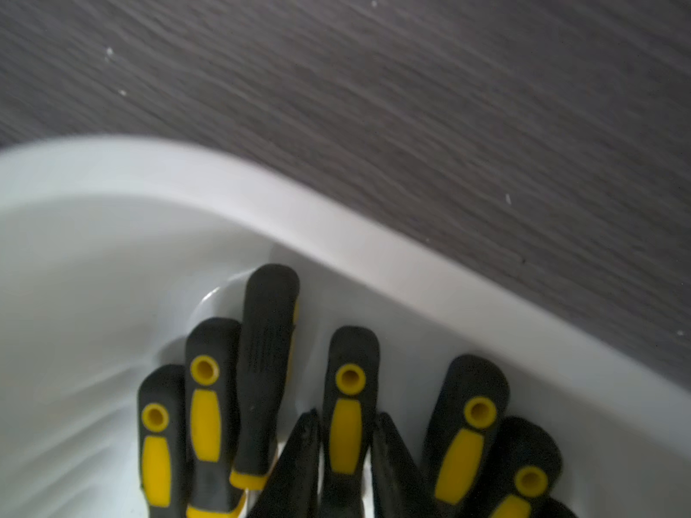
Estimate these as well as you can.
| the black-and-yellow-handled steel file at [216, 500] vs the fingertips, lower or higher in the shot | Lower. |
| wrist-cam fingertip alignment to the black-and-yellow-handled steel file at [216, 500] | Left 4.2 centimeters, then down 1.5 centimeters. |
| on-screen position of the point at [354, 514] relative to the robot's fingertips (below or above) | Below. |
